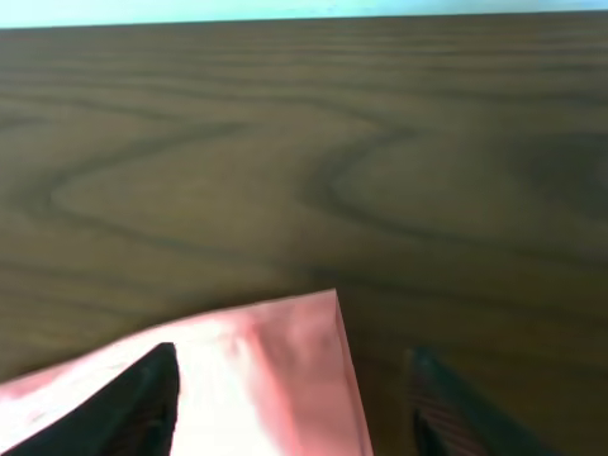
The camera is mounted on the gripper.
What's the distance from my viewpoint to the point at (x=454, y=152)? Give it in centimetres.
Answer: Approximately 16.7cm
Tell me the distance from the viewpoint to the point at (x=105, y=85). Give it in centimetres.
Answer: Approximately 20.8cm
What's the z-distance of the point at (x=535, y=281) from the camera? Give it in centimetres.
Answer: Approximately 14.4cm
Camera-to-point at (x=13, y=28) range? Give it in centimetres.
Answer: Approximately 23.7cm
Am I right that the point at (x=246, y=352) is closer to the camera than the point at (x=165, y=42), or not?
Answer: Yes
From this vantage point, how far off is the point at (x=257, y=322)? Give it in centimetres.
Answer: Approximately 15.2cm
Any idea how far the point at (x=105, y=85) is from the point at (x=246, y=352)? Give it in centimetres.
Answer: Approximately 15.7cm
